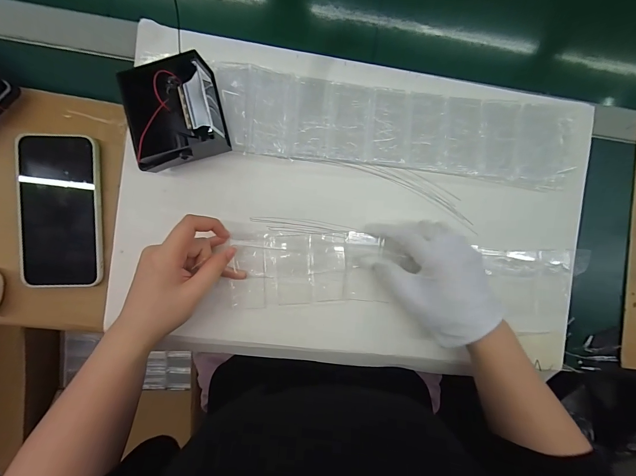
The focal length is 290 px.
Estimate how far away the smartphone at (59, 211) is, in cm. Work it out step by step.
Edge pixels: (57, 135), (63, 287)
Actual span across the view ≈ 15.8 cm
Apparent span = √((63 - 57)² + (287 - 135)²) = 152 px
Distance from the camera = focal length · actual span / apparent span = 290 · 15.8 / 152 = 30.1 cm
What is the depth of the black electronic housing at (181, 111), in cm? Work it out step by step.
Edge pixels: (162, 58), (188, 162)
Actual span across the view ≈ 10.8 cm
Apparent span = √((188 - 162)² + (162 - 58)²) = 107 px
Distance from the camera = focal length · actual span / apparent span = 290 · 10.8 / 107 = 29.3 cm
